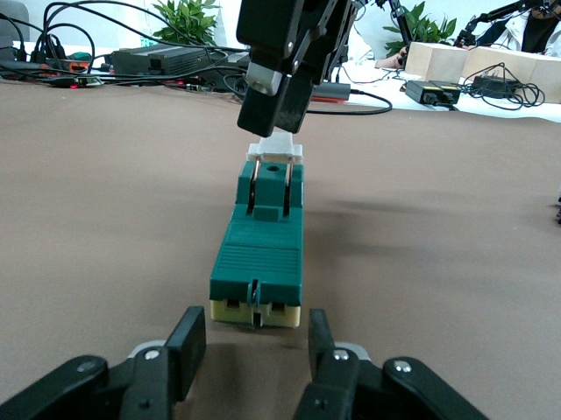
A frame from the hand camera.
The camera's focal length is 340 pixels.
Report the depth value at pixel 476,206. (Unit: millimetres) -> approx. 297 millimetres
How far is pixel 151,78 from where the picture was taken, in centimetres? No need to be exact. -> approx. 65 centimetres
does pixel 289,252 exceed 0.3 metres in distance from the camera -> no
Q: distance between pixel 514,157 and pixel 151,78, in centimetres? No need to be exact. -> approx. 62 centimetres
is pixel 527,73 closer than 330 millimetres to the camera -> no
